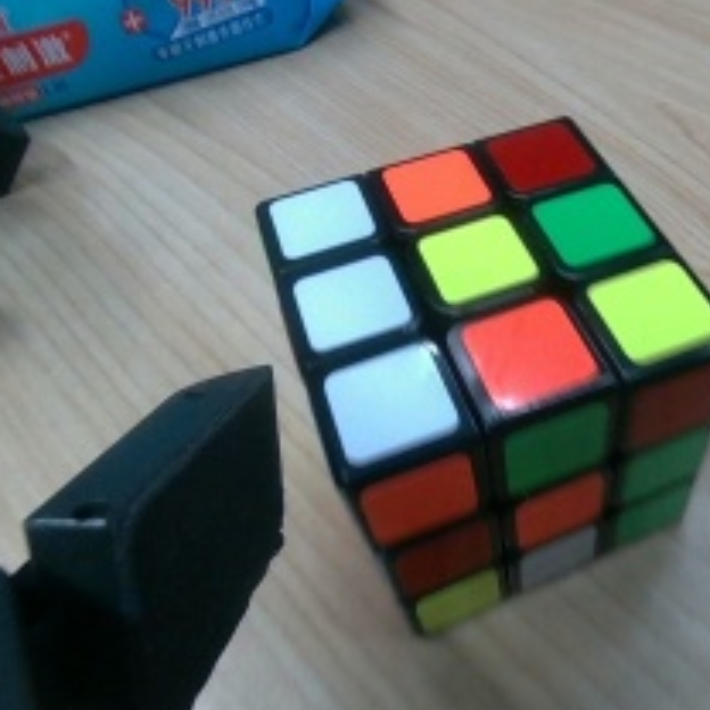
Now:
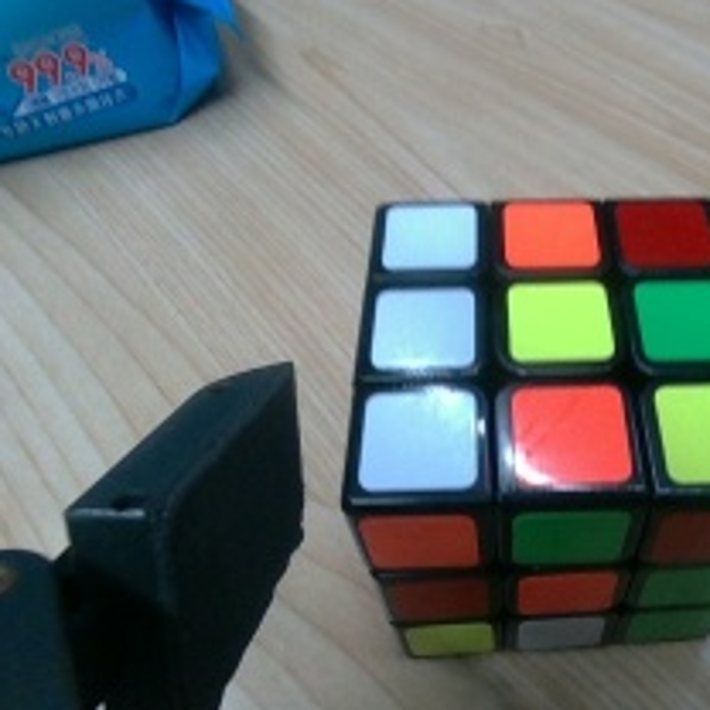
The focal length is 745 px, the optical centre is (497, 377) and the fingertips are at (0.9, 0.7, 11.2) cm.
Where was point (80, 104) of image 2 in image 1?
[225, 27]
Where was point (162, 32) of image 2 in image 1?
out of view
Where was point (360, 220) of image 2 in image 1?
[491, 117]
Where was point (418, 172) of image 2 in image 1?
[534, 77]
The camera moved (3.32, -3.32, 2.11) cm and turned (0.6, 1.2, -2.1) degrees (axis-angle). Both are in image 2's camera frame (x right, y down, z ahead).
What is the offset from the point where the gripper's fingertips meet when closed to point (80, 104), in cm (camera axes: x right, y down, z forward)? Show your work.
In image 1: (225, 27)
Lens distortion: small
Without the rotation = (225, 27) rotated by (-0.6, -1.2, 2.1) degrees = (222, 24)
Parallax in x = 222 - 80 = 142 px
Pixels from centre = 222 - 497 = -275 px
Depth = (focal length × move right - pixels from centre × move ahead) / parallax = (745 × 3.32 - (-275) × 2.11) / 142 = (2473.4 - (-580.25)) / 142 = 3053.65 / 142 = 21.5 cm
Right of the camera ≈ -12.2 cm
Down from the camera ≈ -8.0 cm
From the fingertips = (right, down, depth) - fingertips = (-12.2, -8.0, 21.5) - (0.9, 0.7, 11.2) = (-13.1, -8.7, 10.3) cm
Is that point where the fingertips would close? no
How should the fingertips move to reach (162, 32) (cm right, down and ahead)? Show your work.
In image 1: out of view, so can't triangulate
Depth by eye ≈ 21.5 cm
Right of the camera ≈ -9.8 cm
Down from the camera ≈ -10.1 cm
From the fingertips = (right, down, depth) - fingertips = (-9.8, -10.1, 21.5) - (0.9, 0.7, 11.2) = (-10.7, -10.8, 10.3) cm
Is that point where the fingertips would close? no
